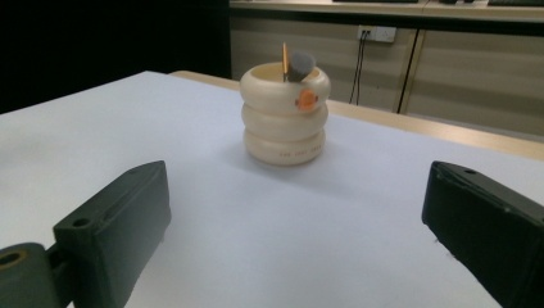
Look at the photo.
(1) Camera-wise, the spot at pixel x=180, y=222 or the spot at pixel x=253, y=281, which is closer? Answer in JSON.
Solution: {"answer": "spot at pixel x=253, y=281"}
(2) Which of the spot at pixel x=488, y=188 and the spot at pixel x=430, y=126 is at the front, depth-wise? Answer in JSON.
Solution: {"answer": "spot at pixel x=488, y=188"}
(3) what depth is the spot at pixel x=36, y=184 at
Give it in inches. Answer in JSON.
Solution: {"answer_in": 12.0}
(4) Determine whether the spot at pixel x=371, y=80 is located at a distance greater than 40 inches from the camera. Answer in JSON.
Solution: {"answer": true}
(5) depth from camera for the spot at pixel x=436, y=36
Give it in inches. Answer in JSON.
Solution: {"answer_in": 49.9}
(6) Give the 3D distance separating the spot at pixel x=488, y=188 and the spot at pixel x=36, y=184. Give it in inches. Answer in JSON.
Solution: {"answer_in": 15.5}
